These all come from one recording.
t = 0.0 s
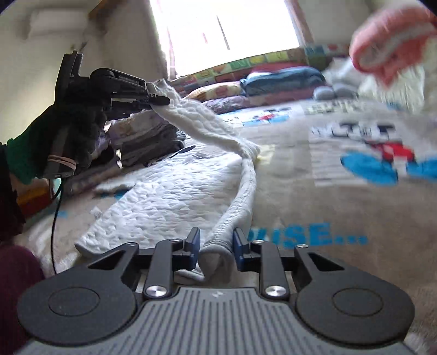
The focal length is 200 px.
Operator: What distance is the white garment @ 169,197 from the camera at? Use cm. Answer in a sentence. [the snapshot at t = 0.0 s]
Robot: The white garment @ 169,197 lies at roughly 34.3 centimeters from the camera.
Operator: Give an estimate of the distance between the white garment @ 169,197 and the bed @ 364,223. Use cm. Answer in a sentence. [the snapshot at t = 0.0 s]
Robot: The 3D distance between the white garment @ 169,197 and the bed @ 364,223 comes to 29.3 centimeters.
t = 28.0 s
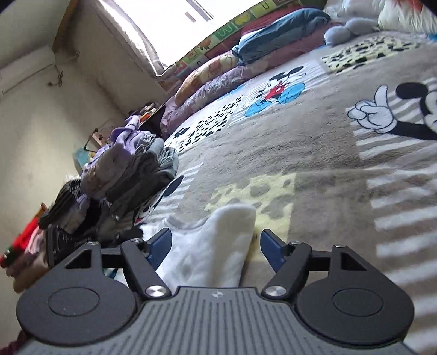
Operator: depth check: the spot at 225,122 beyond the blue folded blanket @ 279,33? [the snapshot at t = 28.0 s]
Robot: No
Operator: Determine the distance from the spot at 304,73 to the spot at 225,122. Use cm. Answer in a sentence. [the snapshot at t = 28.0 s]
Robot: A straight line from the spot at 304,73 to the spot at 225,122 would be 29.7 centimeters long.
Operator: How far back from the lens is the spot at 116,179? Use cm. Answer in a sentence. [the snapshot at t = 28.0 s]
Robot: The spot at 116,179 lies at roughly 51.3 centimeters from the camera.
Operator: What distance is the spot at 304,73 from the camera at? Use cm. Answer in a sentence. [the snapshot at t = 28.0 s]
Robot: The spot at 304,73 appears at a camera distance of 50.9 centimeters.
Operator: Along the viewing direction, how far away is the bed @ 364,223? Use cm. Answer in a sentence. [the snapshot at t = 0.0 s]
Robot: In camera coordinates, the bed @ 364,223 has a depth of 16.9 centimeters.
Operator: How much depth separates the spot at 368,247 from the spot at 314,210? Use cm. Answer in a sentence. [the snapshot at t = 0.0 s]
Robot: The difference in camera distance, the spot at 314,210 minus the spot at 368,247, is 7.6 centimeters.
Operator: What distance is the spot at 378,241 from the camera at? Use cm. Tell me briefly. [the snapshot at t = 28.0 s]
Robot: The depth of the spot at 378,241 is 10.9 centimeters.
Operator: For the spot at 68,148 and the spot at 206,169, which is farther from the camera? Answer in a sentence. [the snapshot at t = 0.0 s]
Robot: Ranking the spot at 68,148 and the spot at 206,169 by depth, the farther comes out as the spot at 206,169.
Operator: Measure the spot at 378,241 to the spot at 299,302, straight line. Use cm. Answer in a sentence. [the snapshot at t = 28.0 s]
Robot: The straight-line distance between the spot at 378,241 and the spot at 299,302 is 11.3 centimeters.
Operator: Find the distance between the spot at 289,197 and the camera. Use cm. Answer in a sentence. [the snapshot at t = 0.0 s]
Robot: Seen from the camera, the spot at 289,197 lies at a depth of 25.9 centimeters.
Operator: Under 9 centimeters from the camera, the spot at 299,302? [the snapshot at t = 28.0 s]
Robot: Yes
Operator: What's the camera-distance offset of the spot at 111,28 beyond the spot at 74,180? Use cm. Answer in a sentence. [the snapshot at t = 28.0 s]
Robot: Taking the spot at 74,180 as the reference, the spot at 111,28 is farther away by 72.1 centimeters.
